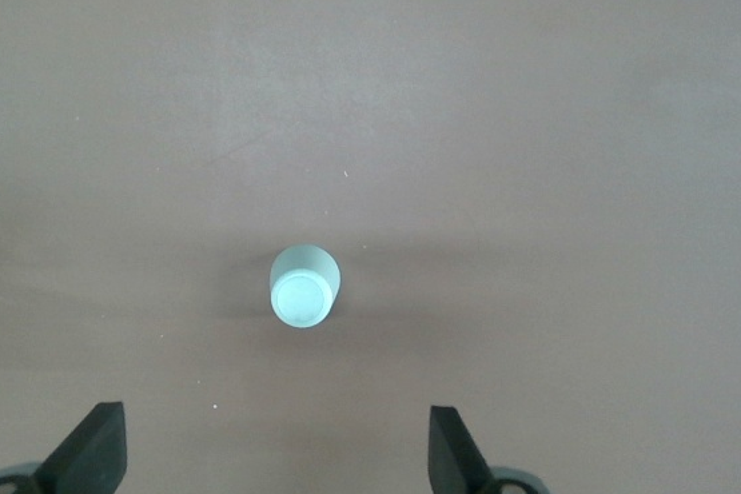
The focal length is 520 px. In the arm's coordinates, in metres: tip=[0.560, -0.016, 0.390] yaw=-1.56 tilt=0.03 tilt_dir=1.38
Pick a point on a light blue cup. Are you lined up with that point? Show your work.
Light blue cup: at (306, 274)
Going straight down, the gripper lands at: (312, 247)
Offset right in the image ≈ -0.004 m
Offset up in the image ≈ -0.013 m
Image right, in the arm's axes = (cos(yaw), sin(yaw)) = (cos(-1.56), sin(-1.56)) = (0.011, -1.000)
Image up, in the arm's axes = (-sin(yaw), cos(yaw)) = (1.000, 0.011)
Move = offset right * image right + offset up * image up = -0.004 * (0.011, -1.000) + (-0.013) * (1.000, 0.011) = (-0.013, 0.004) m
Target = tip + move = (0.560, -0.016) + (-0.013, 0.004) = (0.547, -0.012) m
Distance to move = sqrt((-0.013)^2 + 0.004^2) = 0.014 m
Lined up (within 0.02 m)? 0.014 < 0.02, so yes
